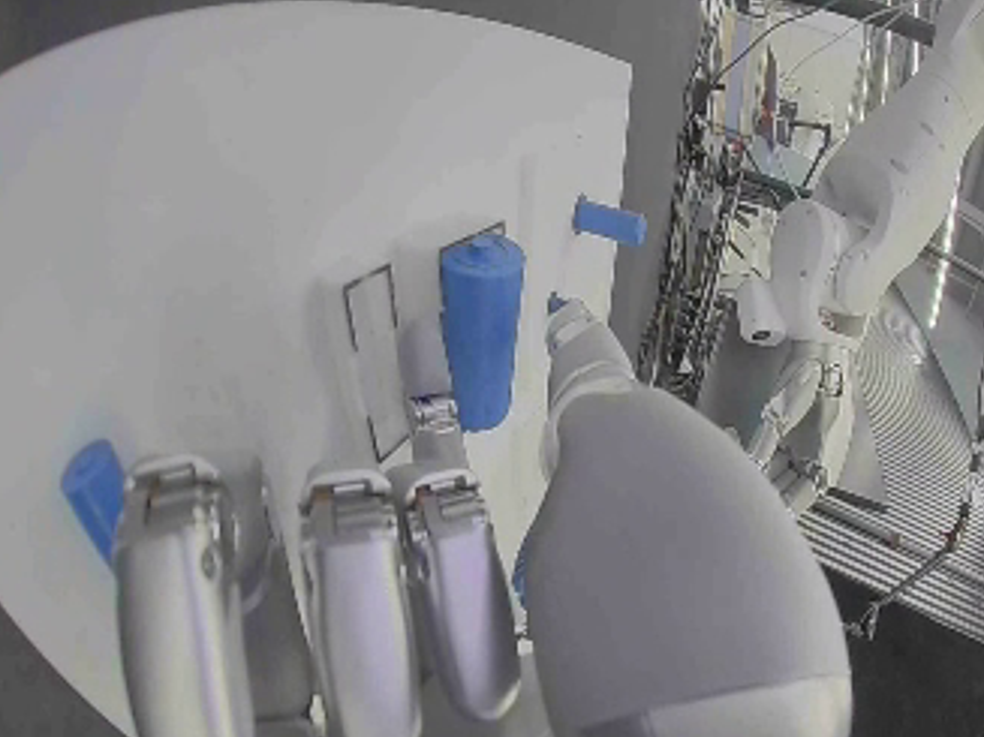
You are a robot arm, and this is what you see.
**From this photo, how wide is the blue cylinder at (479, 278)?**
0.027 meters

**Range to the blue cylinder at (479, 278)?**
Around 0.133 meters.

